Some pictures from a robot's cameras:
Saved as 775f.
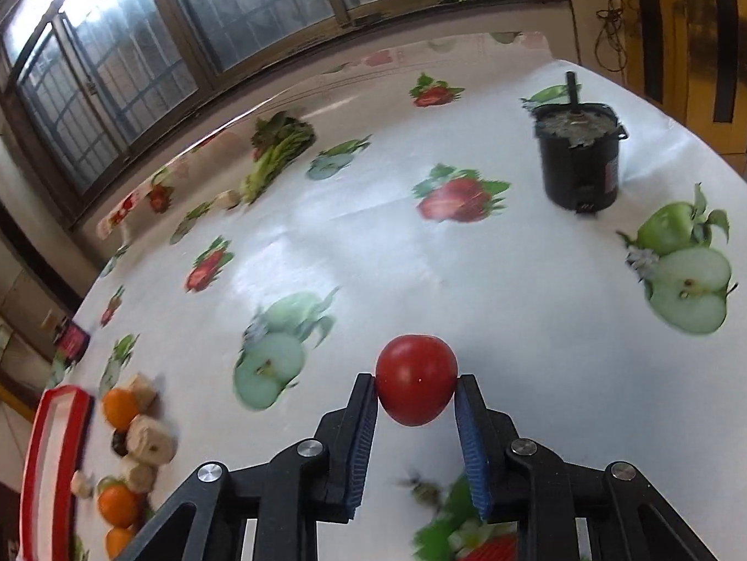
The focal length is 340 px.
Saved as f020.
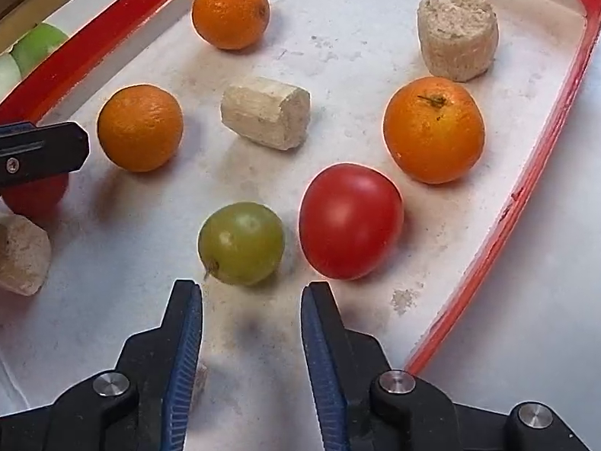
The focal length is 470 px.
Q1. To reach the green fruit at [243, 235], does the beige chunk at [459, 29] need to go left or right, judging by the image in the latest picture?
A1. left

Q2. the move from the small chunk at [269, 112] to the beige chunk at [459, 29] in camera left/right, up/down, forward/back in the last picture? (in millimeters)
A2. 71 to the right, 32 up and 9 back

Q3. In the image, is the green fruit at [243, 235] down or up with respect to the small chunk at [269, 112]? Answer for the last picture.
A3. down

